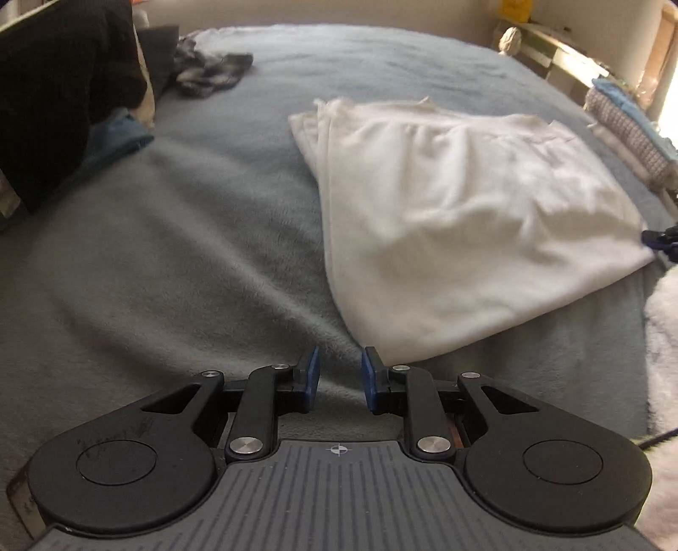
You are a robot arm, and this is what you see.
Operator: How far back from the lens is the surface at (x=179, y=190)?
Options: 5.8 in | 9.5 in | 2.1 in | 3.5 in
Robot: 9.5 in
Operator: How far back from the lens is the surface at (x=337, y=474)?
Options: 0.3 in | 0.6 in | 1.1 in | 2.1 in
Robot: 2.1 in
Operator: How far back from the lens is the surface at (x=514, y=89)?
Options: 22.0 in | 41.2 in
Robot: 22.0 in
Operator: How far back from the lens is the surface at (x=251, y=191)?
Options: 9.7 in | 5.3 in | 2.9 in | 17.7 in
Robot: 9.7 in
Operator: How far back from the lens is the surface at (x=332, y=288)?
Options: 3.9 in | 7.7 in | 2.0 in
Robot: 7.7 in
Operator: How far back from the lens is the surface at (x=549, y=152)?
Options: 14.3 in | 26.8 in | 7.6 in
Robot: 14.3 in
